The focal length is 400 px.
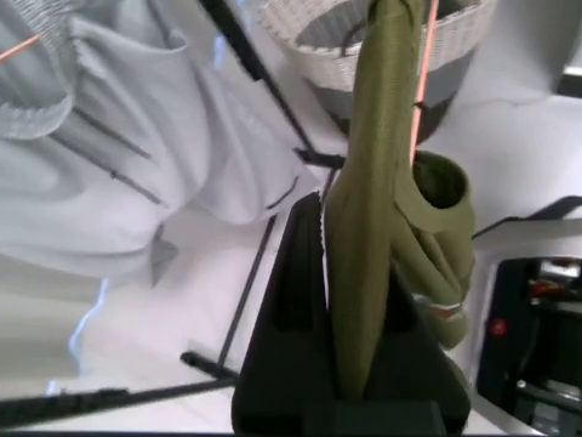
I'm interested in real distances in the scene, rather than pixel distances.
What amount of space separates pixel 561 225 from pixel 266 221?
31.89 inches

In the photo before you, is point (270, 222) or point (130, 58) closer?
point (130, 58)

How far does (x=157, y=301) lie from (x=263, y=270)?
1.364 feet

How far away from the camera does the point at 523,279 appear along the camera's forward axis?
79.9cm

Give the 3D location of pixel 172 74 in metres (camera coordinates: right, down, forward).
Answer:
(-0.136, -0.166, 0.454)

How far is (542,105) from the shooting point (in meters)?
1.106

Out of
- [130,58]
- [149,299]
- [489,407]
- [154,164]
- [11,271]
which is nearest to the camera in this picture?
[130,58]

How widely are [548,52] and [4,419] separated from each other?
4.956ft

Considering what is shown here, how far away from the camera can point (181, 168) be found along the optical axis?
58.9 cm

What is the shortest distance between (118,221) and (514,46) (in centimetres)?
123.0

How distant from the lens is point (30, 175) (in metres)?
0.549

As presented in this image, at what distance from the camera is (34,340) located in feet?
4.244

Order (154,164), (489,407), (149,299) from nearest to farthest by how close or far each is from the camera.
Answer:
(154,164)
(489,407)
(149,299)

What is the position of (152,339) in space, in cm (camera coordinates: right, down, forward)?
(-46.6, 40.8, 131.8)

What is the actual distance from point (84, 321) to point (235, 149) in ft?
3.748

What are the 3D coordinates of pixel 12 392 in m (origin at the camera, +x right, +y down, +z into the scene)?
(-0.875, 0.548, 1.216)

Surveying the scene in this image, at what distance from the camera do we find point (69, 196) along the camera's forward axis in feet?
2.052

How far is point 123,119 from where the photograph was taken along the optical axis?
0.483m

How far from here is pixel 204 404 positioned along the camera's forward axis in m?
1.188

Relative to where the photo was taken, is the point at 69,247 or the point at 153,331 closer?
the point at 69,247

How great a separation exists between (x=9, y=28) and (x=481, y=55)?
4.096 ft

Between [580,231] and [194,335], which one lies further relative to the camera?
[194,335]

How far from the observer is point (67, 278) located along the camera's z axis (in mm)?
1315
